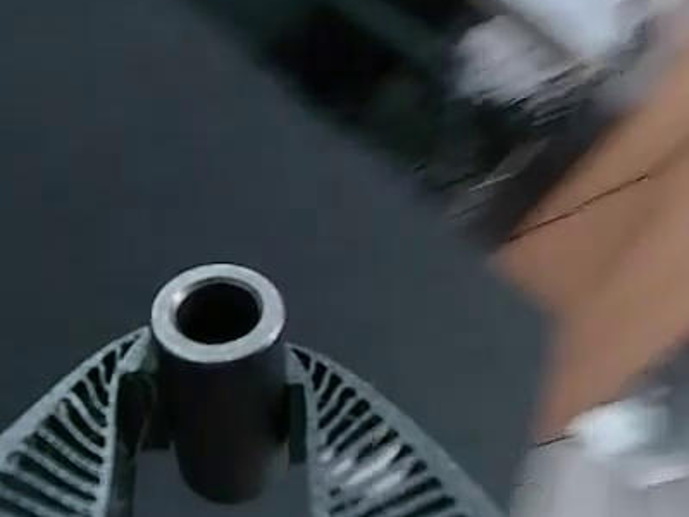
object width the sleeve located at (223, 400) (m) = 0.02
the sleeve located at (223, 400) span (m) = 0.04
